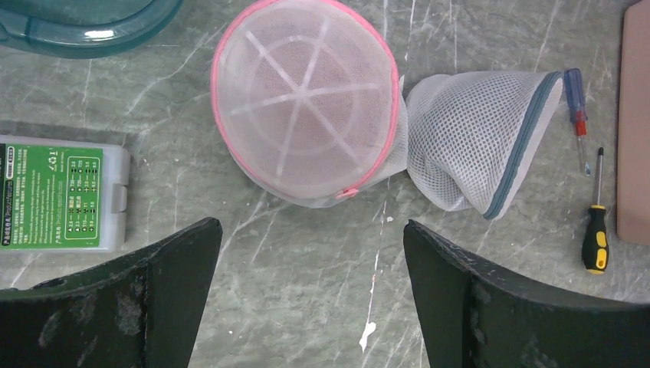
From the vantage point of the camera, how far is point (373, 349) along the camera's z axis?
0.375m

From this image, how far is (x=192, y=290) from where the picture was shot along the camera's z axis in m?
0.120

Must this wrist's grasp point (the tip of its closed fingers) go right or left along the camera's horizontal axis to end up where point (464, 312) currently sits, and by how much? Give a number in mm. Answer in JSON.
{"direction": "right", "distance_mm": 42}

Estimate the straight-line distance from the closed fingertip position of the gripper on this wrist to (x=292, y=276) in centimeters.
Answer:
21.2

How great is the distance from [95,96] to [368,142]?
0.242 metres

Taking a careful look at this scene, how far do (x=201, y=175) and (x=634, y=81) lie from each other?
0.672 meters

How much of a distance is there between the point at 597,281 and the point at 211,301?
22.90 inches

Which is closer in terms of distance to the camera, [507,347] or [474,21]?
[507,347]

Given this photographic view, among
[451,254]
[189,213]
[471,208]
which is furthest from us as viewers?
[471,208]

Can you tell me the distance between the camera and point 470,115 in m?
0.308

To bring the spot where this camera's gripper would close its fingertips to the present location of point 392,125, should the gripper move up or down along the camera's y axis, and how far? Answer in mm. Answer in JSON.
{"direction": "up", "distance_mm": 67}

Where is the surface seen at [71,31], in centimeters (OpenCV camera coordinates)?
(-16.5, -10.1, 21.4)

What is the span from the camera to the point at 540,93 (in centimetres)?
29.2

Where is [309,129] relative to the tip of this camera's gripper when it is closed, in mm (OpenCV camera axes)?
(-5, -60, 105)

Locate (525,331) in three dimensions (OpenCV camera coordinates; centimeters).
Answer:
(3.7, 2.6, 5.9)

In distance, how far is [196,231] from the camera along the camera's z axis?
5.04 inches

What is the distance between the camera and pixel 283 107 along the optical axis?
0.826 feet

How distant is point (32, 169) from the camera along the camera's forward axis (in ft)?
0.774

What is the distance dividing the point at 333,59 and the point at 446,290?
0.679 feet

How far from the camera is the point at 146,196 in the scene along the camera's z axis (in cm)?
29.9

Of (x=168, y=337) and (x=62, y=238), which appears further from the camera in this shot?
(x=62, y=238)

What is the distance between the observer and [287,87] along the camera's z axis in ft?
0.822

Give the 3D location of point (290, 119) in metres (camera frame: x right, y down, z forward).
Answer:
(-0.025, -0.050, 0.252)

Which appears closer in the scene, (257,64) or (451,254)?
(451,254)

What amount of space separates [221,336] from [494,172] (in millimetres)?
300

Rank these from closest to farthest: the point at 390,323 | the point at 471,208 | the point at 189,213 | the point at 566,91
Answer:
the point at 189,213 → the point at 390,323 → the point at 471,208 → the point at 566,91

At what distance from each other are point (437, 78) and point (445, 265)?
313 mm
